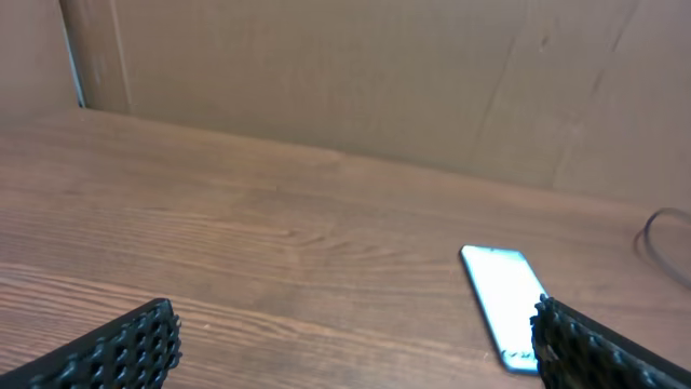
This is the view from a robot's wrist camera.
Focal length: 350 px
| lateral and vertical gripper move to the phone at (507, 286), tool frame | 16.8 centimetres right, 17.2 centimetres down. |
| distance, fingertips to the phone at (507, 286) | 32.0 centimetres. |
